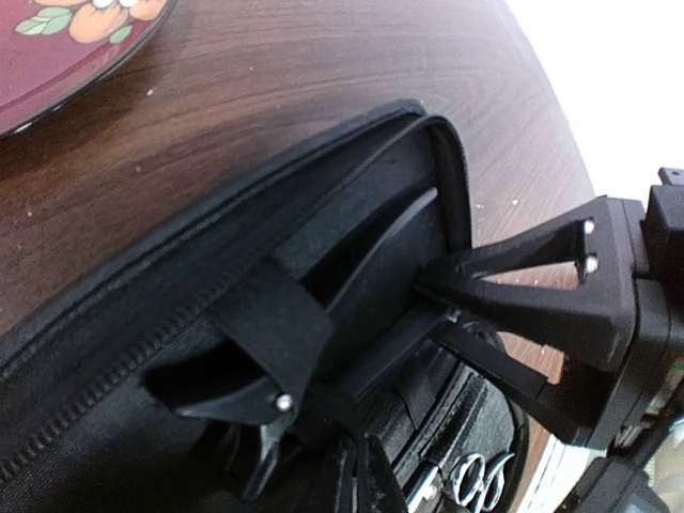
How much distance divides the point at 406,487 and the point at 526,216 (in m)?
0.223

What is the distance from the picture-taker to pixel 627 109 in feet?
1.468

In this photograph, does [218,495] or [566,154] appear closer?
[218,495]

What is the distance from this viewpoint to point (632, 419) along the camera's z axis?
0.271 ft

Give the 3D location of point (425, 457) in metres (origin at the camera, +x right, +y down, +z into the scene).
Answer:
(0.032, 0.083, 0.139)

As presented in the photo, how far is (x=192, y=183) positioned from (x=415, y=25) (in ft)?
0.670

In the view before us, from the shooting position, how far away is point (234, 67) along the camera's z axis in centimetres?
11.8

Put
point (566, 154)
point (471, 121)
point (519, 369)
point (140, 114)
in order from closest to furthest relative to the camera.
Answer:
point (140, 114) < point (519, 369) < point (471, 121) < point (566, 154)

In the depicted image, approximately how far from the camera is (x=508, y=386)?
11.9 cm

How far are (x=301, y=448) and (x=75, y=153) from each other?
0.351 ft

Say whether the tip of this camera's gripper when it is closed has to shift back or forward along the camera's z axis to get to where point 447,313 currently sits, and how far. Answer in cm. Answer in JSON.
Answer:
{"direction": "forward", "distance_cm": 4.3}

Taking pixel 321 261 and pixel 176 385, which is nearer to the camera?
pixel 176 385

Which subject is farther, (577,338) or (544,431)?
(544,431)

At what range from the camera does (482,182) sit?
0.223 metres

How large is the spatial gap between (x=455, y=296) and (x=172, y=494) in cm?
10.6

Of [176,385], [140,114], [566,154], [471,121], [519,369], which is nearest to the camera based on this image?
[176,385]

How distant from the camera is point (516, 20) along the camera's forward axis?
432mm

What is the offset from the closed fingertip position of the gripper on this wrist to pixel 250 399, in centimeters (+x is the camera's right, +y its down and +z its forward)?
(-2.3, -2.4, -2.0)

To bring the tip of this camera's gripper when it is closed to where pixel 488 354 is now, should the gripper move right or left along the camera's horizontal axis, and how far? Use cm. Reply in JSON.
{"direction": "right", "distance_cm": 5.2}

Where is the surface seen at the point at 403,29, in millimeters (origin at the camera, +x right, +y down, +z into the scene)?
(34, -157, 200)

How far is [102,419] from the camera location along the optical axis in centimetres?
6.1

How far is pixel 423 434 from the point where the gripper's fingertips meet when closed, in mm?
59

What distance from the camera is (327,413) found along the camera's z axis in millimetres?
86

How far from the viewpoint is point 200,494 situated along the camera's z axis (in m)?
0.079

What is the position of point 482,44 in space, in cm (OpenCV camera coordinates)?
(12.9, -21.9, 29.1)

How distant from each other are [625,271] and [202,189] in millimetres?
127

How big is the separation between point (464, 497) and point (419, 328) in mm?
100
